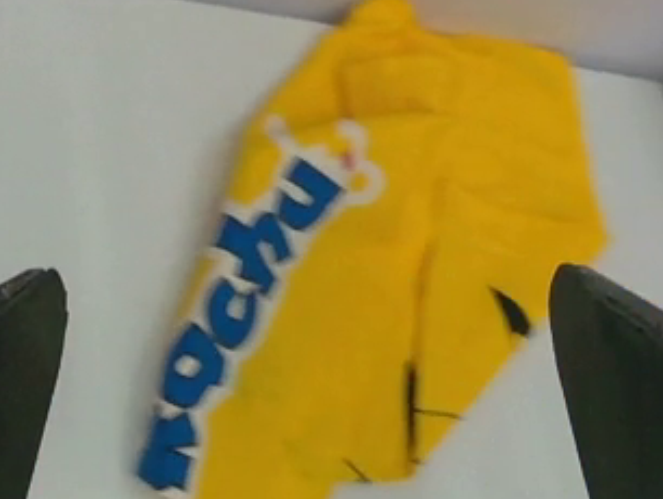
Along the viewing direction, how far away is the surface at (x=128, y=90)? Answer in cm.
~53.9 centimeters.
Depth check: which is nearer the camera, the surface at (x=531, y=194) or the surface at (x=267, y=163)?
The surface at (x=267, y=163).
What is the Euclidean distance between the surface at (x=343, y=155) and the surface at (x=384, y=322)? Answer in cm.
~11.8 centimeters.
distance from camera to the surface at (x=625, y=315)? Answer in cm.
~11.9 centimeters.
